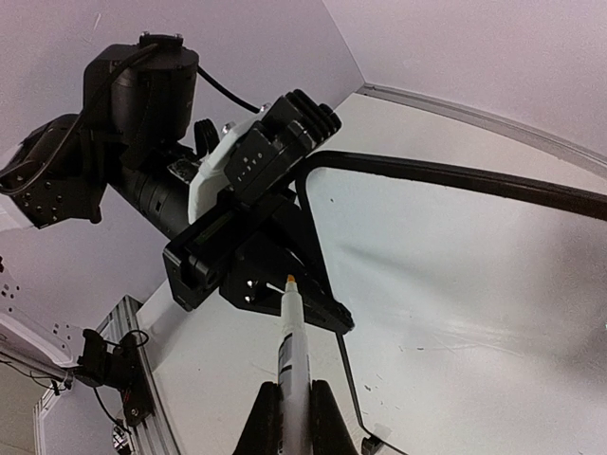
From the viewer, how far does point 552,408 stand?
0.338 ft

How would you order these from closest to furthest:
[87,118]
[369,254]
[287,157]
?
[287,157] → [369,254] → [87,118]

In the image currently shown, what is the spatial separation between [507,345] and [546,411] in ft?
0.168

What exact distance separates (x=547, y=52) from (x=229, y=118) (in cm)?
56.3

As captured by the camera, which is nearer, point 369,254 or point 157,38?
point 369,254

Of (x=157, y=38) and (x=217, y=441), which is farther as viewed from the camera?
(x=217, y=441)

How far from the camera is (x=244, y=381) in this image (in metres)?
0.429

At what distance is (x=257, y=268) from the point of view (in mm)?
175

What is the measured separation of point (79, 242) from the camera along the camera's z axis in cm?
55.3

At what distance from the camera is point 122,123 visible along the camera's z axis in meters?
0.177

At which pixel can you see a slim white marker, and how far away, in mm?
(292,351), 103 mm

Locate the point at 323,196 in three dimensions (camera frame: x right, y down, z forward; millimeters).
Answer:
(12, -14, 141)

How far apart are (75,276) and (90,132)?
1.775 feet

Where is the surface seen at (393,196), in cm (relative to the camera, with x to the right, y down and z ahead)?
(3.5, -1.1, 11.4)

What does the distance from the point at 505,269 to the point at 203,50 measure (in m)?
0.601

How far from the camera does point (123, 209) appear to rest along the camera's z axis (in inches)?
22.81

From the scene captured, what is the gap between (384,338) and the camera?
0.172 metres

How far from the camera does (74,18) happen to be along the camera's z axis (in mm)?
374
